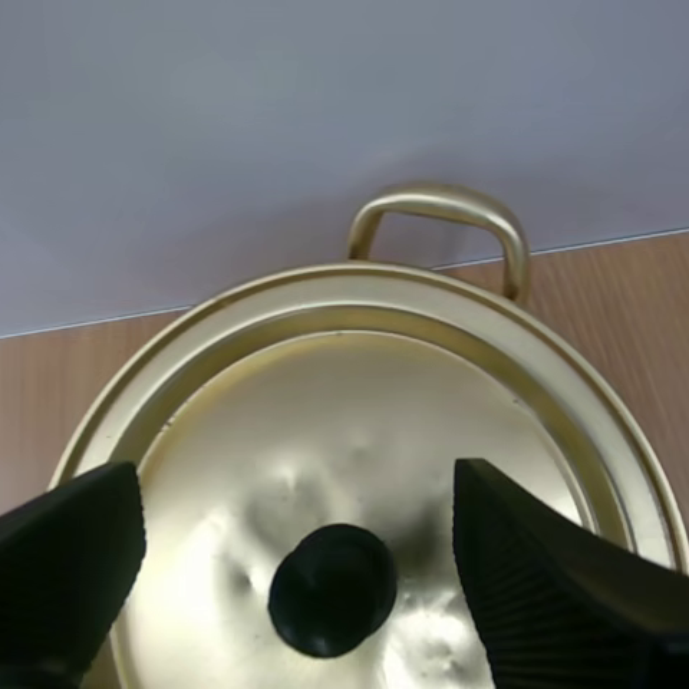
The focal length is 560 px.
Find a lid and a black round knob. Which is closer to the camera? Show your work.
Lid: at (316, 398), depth ≈ 16.1 cm
Black round knob: at (333, 587), depth ≈ 12.1 cm
Compare the depths: 12.1 < 16.1
Closer to the camera: black round knob
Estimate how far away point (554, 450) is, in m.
0.148
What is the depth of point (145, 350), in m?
0.165
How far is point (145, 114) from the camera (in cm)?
13.0
